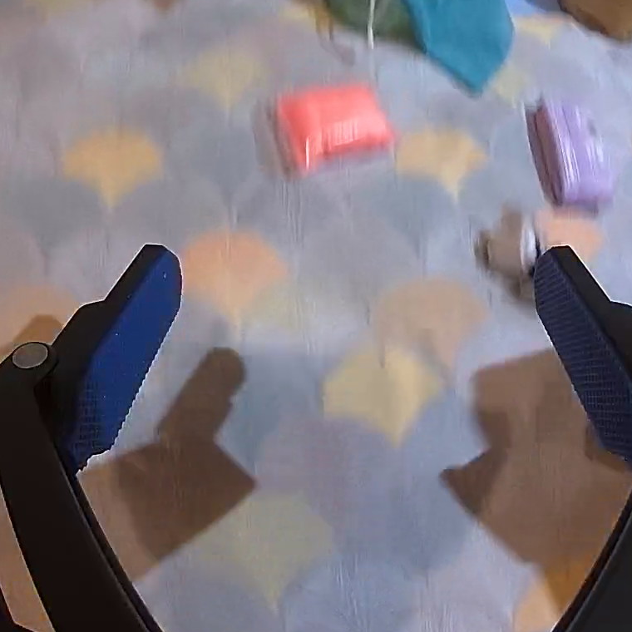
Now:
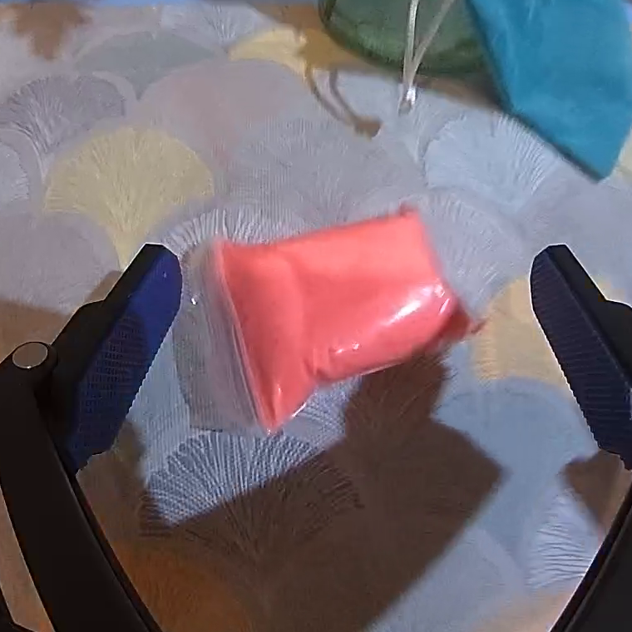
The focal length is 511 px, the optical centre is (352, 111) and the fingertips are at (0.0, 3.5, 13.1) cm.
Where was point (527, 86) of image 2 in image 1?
[436, 41]
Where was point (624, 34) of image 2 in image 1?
[502, 17]
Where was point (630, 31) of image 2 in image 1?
[508, 15]
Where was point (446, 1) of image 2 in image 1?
out of view
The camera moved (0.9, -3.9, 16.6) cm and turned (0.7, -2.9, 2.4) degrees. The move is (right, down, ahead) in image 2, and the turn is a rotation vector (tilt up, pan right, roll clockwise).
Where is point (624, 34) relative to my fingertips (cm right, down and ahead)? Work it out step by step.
In image 1: (502, 17)
Lens distortion: too large to triangulate
Depth by eye ≈ 20.6 cm
Right of the camera ≈ 12.4 cm
Down from the camera ≈ -3.5 cm
From the fingertips = (right, down, depth) - fingertips = (12.4, -3.5, 20.6) - (0.0, 3.5, 13.1) = (12.4, -7.0, 7.5) cm
Between the fingers? no
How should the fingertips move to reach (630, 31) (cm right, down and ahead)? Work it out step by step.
In image 1: (508, 15)
Lens distortion: too large to triangulate
Depth by eye ≈ 21.0 cm
Right of the camera ≈ 13.0 cm
Down from the camera ≈ -3.7 cm
From the fingertips = (right, down, depth) - fingertips = (13.0, -3.7, 21.0) - (0.0, 3.5, 13.1) = (13.0, -7.2, 7.9) cm
Between the fingers? no
